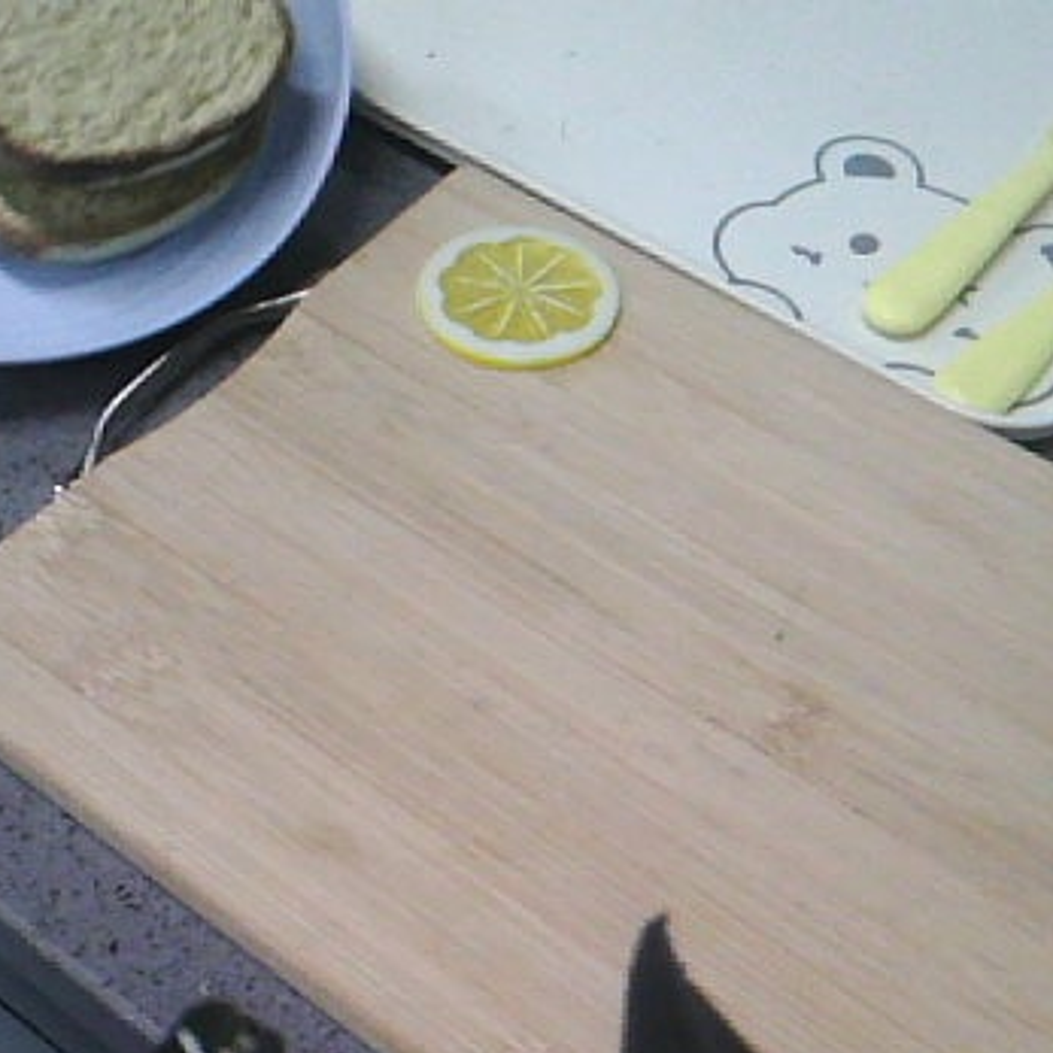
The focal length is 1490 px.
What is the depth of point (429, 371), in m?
0.419
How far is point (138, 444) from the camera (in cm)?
40.1
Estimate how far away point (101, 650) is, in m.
0.364
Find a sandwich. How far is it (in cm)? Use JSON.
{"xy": [71, 128], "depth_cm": 41.4}
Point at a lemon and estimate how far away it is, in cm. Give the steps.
Location: (508, 295)
Edges: (417, 297), (620, 297)
Span in the image = 620 − 417 = 203 px
Physical span ≈ 5.9 cm
Depth = focal length × physical span / span in the image = 1490 × 5.9 / 203 = 43.3 cm
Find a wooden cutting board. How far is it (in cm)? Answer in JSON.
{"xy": [456, 669], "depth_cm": 36.3}
